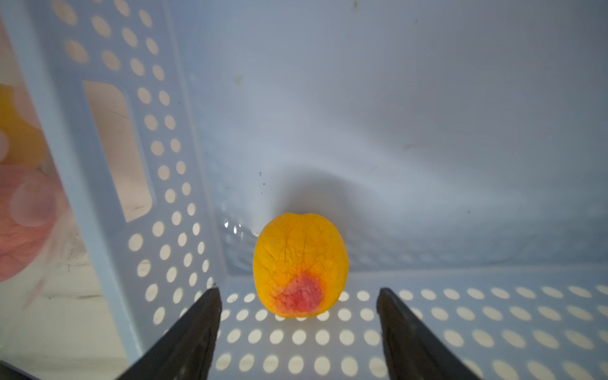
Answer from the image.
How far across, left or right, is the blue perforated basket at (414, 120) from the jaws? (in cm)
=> For the blue perforated basket: 7.5 centimetres to the right.
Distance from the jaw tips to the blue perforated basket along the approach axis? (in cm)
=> Roughly 7.8 centimetres ahead of the tips.
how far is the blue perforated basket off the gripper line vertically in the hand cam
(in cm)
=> Offset is 6.0 centimetres up.
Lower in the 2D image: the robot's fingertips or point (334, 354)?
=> In the 2D image, point (334, 354) appears lower than the robot's fingertips.
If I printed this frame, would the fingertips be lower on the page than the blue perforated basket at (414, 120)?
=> Yes.
